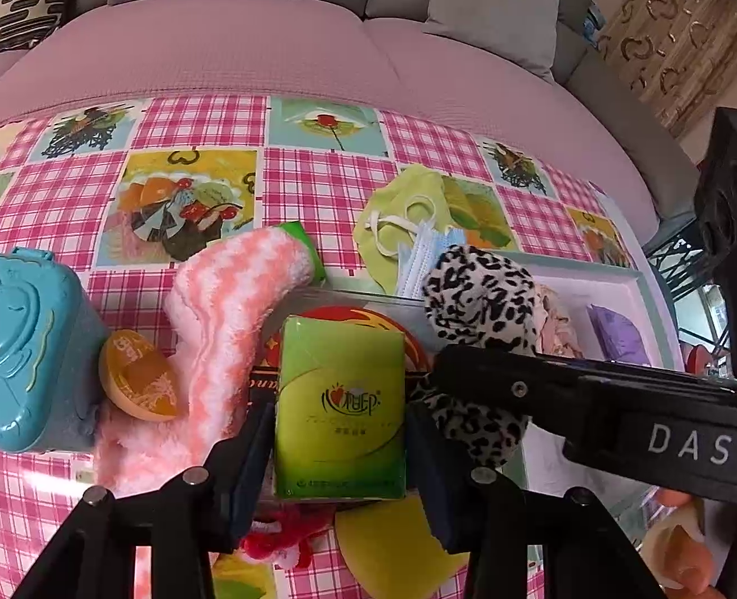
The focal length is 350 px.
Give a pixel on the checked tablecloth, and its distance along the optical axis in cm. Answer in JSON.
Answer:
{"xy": [202, 121], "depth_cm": 26.5}

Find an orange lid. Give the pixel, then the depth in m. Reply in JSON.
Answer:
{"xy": [140, 375], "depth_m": 0.134}

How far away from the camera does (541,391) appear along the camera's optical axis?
8.7 cm

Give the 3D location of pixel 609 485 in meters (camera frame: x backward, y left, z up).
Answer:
(-0.231, -0.231, -0.165)

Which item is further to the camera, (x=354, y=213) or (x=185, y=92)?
(x=185, y=92)

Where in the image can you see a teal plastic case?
(10, 347)

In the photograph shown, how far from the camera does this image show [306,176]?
0.894 ft

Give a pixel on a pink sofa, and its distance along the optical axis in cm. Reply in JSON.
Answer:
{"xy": [224, 48], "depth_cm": 36.4}

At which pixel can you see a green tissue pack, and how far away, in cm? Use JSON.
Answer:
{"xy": [341, 409], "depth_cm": 11.1}

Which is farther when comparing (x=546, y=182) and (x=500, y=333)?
(x=546, y=182)

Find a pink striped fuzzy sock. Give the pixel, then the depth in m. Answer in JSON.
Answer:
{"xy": [230, 318], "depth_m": 0.123}

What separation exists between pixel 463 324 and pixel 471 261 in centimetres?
2.5

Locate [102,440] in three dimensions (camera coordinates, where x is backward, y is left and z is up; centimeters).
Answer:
(-12.2, 12.9, -6.8)

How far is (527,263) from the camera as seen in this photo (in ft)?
0.93

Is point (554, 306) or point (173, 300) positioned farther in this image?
point (554, 306)

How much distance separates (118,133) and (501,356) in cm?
34.6

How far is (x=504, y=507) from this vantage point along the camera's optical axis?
6.5 centimetres

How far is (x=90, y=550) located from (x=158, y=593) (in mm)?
20

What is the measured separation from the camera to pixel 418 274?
23.0 centimetres

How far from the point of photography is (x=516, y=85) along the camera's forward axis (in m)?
0.60

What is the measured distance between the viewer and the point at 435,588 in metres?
0.14

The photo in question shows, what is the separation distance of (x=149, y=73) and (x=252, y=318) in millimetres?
417

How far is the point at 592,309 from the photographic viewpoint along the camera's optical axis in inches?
12.36
